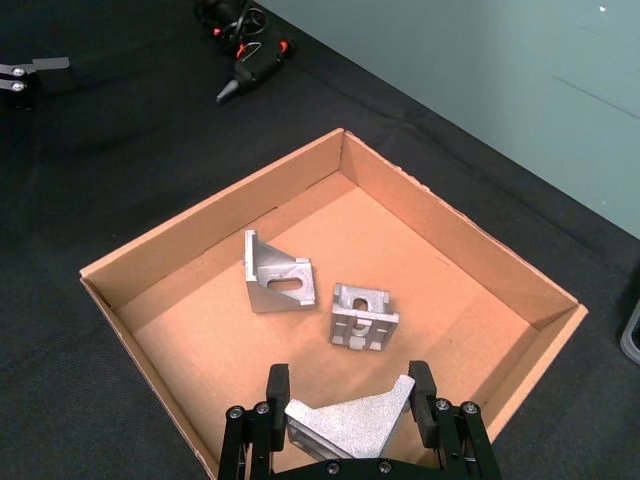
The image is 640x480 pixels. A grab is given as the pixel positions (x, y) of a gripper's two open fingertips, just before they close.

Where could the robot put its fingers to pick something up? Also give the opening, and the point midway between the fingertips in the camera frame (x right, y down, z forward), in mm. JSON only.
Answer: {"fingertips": [[330, 305], [378, 369]], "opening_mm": 47, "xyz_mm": [20, 56, 230]}

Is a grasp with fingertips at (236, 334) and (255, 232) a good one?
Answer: Yes

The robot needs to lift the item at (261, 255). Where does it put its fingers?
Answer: [[234, 249], [311, 312]]

